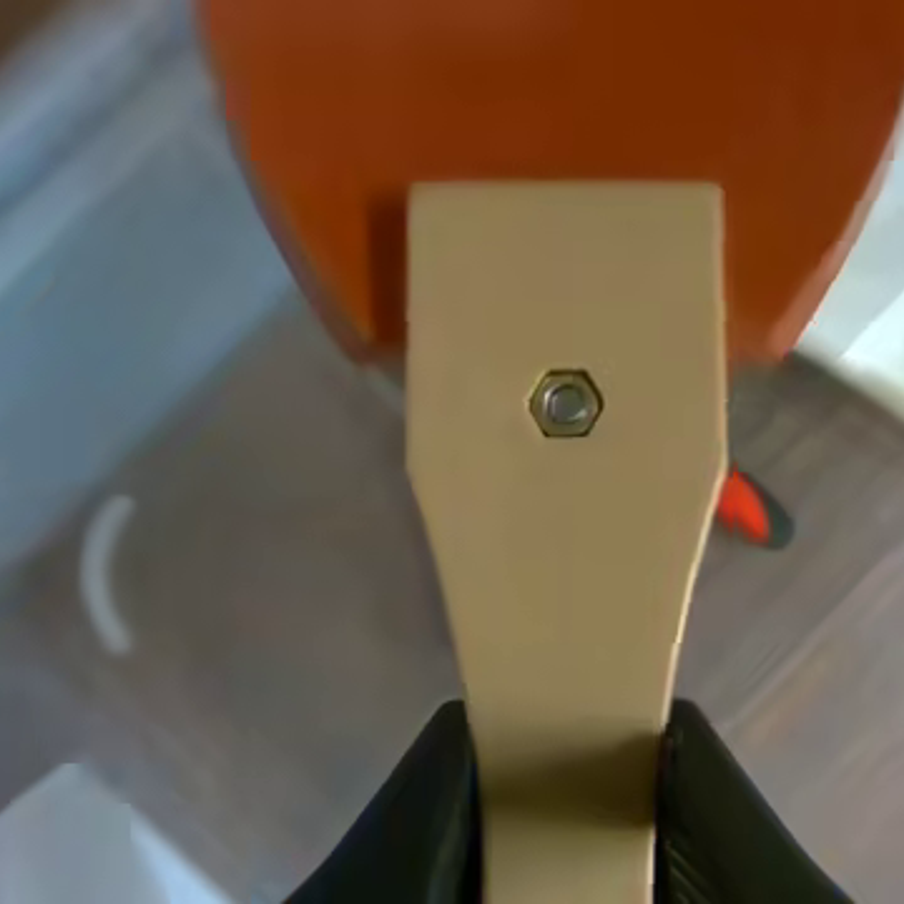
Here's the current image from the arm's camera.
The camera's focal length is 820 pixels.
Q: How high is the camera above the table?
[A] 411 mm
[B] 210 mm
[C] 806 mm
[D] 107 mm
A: B
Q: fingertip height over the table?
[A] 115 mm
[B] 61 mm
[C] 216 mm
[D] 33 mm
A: A
